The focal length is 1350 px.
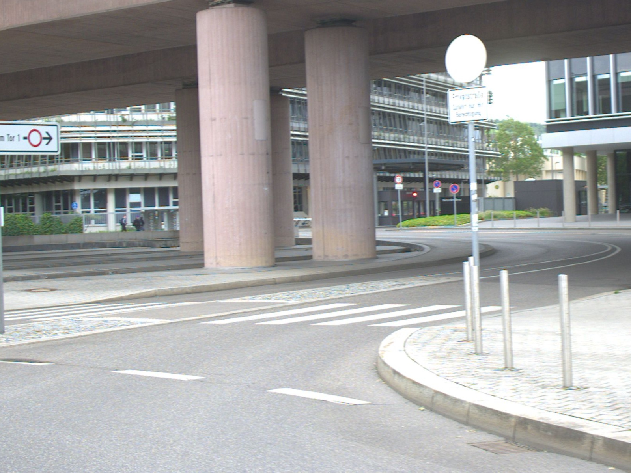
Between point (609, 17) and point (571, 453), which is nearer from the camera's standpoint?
point (571, 453)

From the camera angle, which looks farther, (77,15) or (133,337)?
(77,15)

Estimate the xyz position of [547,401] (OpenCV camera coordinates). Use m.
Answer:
(1.81, 1.27, 10.48)

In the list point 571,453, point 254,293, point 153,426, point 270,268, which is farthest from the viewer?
point 270,268

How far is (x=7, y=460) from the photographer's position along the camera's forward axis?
9318 millimetres

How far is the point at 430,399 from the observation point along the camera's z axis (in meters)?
11.4

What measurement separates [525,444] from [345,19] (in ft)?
110

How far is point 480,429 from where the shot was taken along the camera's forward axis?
33.2 feet

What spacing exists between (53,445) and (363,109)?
105 ft

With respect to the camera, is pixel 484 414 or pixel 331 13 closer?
pixel 484 414

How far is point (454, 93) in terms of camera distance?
17487 millimetres

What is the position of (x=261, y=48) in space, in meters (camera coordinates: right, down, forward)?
(-1.51, -5.23, 37.80)

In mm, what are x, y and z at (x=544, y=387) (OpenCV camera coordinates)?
(1924, 1260, 11351)

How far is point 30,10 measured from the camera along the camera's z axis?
43.3 metres

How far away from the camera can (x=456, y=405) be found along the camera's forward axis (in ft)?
35.0

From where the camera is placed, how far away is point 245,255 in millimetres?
37820

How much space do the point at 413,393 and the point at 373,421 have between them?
3.47 ft

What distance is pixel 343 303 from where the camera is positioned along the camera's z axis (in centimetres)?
2520

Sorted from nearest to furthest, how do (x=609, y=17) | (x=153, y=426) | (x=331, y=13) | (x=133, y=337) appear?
1. (x=153, y=426)
2. (x=133, y=337)
3. (x=331, y=13)
4. (x=609, y=17)

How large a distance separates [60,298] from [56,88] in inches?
1481

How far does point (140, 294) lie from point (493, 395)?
797 inches

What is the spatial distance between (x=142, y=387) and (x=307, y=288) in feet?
51.9

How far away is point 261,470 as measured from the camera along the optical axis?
8.73m
